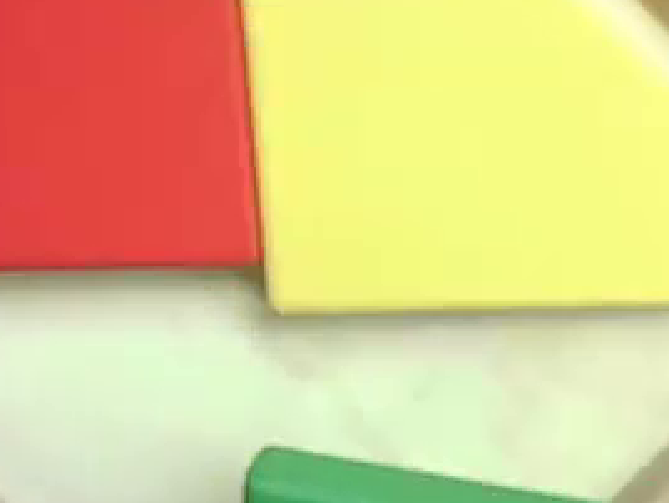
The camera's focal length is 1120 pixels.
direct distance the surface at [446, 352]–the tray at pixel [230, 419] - 2.9 centimetres
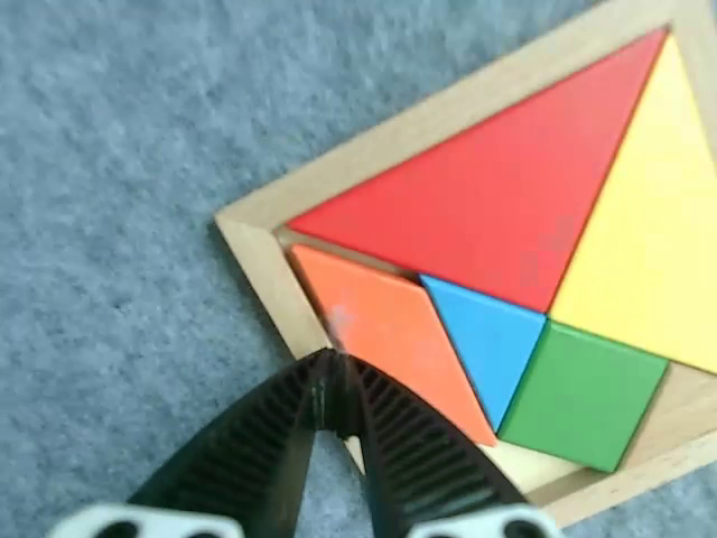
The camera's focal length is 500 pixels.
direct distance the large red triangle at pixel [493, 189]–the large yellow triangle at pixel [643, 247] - 4.0 centimetres
